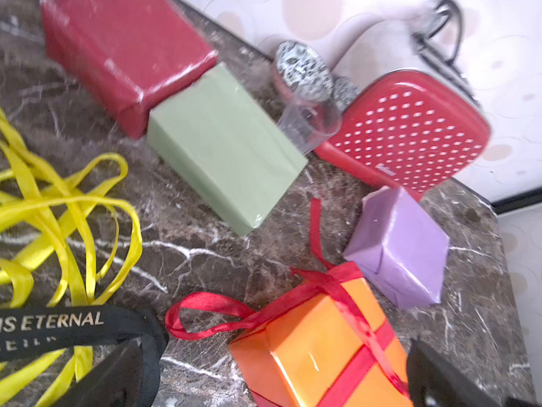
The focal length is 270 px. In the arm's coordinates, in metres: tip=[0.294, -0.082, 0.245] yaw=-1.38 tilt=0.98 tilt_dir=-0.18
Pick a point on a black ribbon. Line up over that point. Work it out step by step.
Black ribbon: pixel (14, 324)
Where the gripper would land: (169, 340)
Error right in the picture ≈ -0.130 m
Error up in the picture ≈ 0.014 m
Picture right, in the arm's axes = (cos(yaw), sin(yaw)) = (cos(-1.38), sin(-1.38)) = (0.190, -0.982)
Picture up, in the arm's axes = (-sin(yaw), cos(yaw)) = (0.982, 0.190)
Move = error right × picture right + error up × picture up = -0.130 × (0.190, -0.982) + 0.014 × (0.982, 0.190) = (-0.011, 0.130) m
Target = tip + move = (0.294, -0.082) + (-0.011, 0.130) = (0.283, 0.048) m
Distance to move = √((-0.011)² + 0.130²) = 0.130 m
Lined up before the move (within 0.02 m)? 0.130 ≥ 0.02, so no
